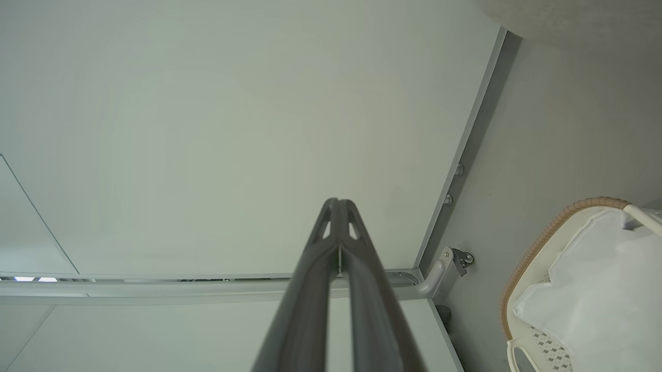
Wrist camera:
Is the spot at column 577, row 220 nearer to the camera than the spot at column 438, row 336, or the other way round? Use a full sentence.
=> When the spot at column 438, row 336 and the spot at column 577, row 220 are compared by distance to the camera, the closer is the spot at column 577, row 220.
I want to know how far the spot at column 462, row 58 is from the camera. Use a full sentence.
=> Looking through the camera, the spot at column 462, row 58 is about 56.4 centimeters away.
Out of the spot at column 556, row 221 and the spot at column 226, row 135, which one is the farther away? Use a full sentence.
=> Of the pair the spot at column 556, row 221 and the spot at column 226, row 135, the one farther out is the spot at column 226, row 135.
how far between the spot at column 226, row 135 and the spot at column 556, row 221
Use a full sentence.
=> The straight-line distance between the spot at column 226, row 135 and the spot at column 556, row 221 is 65.1 centimeters.
